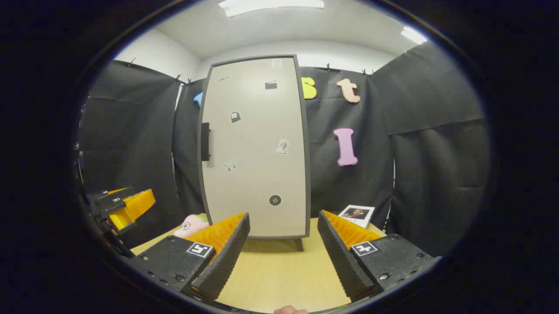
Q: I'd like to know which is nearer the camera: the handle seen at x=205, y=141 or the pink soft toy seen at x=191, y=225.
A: the handle
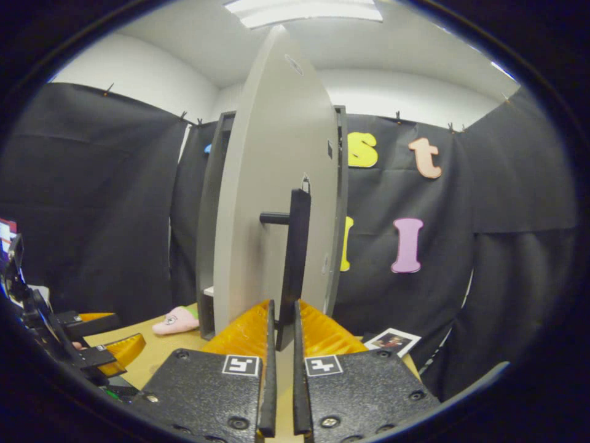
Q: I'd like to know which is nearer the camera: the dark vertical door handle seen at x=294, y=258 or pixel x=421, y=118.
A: the dark vertical door handle seen at x=294, y=258
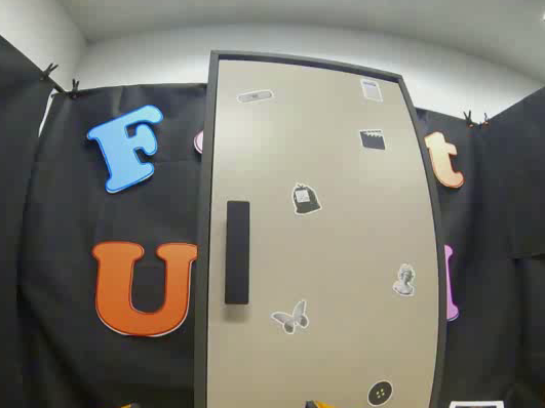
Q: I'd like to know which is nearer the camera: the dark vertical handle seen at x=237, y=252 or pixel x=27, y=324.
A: the dark vertical handle seen at x=237, y=252
